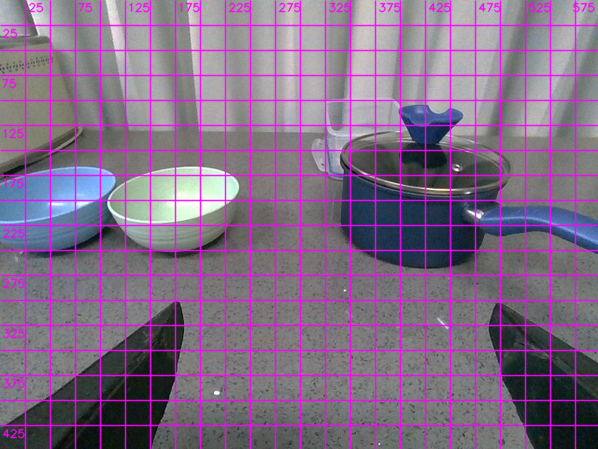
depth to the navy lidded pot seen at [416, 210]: 334 millimeters
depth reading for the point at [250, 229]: 436 millimeters
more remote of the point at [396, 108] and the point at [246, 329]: the point at [396, 108]
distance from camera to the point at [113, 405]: 68 millimeters
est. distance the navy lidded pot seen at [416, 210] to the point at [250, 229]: 192 millimeters
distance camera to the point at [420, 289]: 344 millimeters
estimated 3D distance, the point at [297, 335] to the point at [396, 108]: 532 millimeters
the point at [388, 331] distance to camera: 299 millimeters
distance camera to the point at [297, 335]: 296 millimeters
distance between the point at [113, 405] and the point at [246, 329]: 238 millimeters
